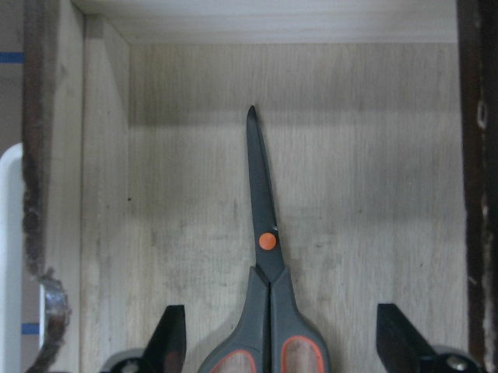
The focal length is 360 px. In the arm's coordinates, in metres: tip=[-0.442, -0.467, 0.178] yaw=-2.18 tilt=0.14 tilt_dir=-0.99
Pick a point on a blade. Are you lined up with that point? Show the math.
Blade: at (268, 259)
Spot straight below the gripper: (268, 289)
Error right in the image ≈ 0.000 m
Error up in the image ≈ 0.017 m
Image right, in the arm's axes = (cos(yaw), sin(yaw)) = (cos(-2.18), sin(-2.18)) = (-0.572, -0.820)
Image up, in the arm's axes = (-sin(yaw), cos(yaw)) = (0.820, -0.572)
Move = error right · image right + error up · image up = 0.000 · (-0.572, -0.820) + 0.017 · (0.820, -0.572) = (0.014, -0.010) m
Target = tip + move = (-0.442, -0.467) + (0.014, -0.010) = (-0.428, -0.477) m
Distance to move = √(0.014² + (-0.010)²) = 0.017 m
Lined up (within 0.02 m)? 0.017 < 0.02, so yes
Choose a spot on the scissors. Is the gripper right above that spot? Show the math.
Scissors: at (272, 322)
Spot straight below the gripper: (268, 289)
Error right in the image ≈ 0.002 m
Error up in the image ≈ -0.018 m
Image right, in the arm's axes = (cos(yaw), sin(yaw)) = (cos(-2.18), sin(-2.18)) = (-0.572, -0.820)
Image up, in the arm's axes = (-sin(yaw), cos(yaw)) = (0.820, -0.572)
Move = error right · image right + error up · image up = 0.002 · (-0.572, -0.820) + (-0.018) · (0.820, -0.572) = (-0.016, 0.009) m
Target = tip + move = (-0.442, -0.467) + (-0.016, 0.009) = (-0.458, -0.458) m
Distance to move = √((-0.016)² + 0.009²) = 0.018 m
Lined up (within 0.02 m)? 0.018 < 0.02, so yes
